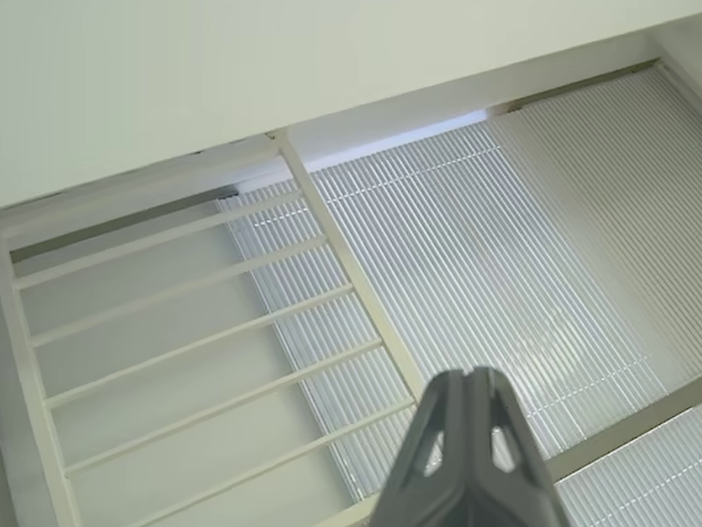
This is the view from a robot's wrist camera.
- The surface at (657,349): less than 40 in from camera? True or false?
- false
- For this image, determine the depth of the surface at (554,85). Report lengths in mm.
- It's roughly 1755 mm from the lens.
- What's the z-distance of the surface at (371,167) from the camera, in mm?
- 1661 mm, roughly.
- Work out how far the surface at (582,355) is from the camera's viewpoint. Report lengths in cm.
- Its depth is about 139.3 cm.
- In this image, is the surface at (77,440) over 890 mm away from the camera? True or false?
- true
